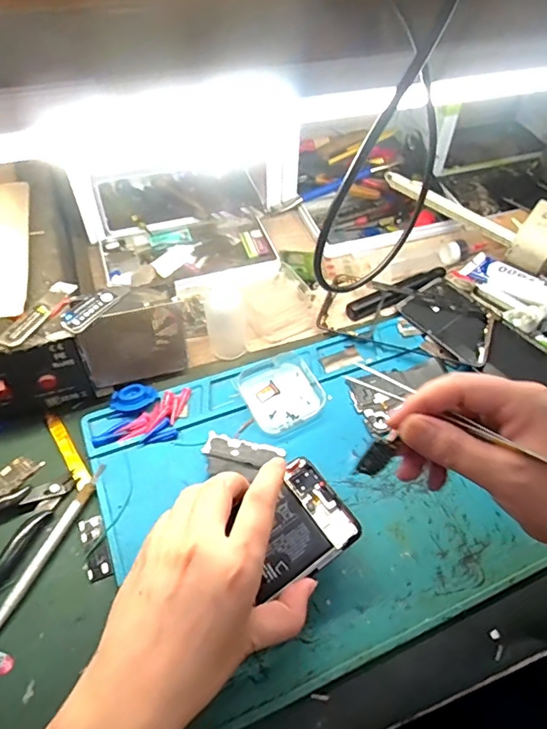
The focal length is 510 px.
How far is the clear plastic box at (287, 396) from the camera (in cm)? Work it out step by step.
Opposite edges: (256, 364), (292, 430)
Real size ≈ 6.4 cm
Size in pixels = √((292 - 256)² + (430 - 364)²) = 75 px
Distance = focal length · real size / size in pixels = 510 · 6.4 / 75 = 43.5 cm
